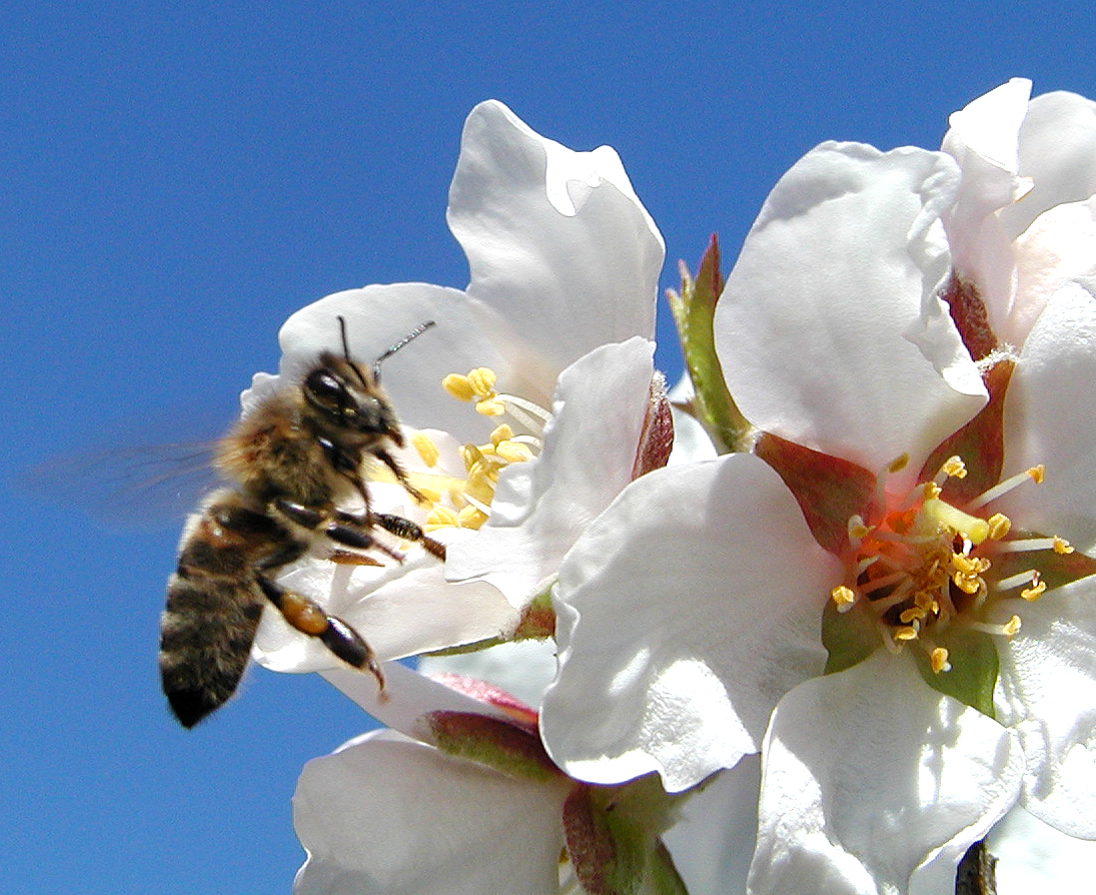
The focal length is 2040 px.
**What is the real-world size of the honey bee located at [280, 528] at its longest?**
~1.6 centimetres.

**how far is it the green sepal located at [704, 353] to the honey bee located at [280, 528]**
~1.6 centimetres.

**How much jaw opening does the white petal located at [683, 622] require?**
~1.0 centimetres.

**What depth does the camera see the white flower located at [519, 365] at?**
~7.4 centimetres.

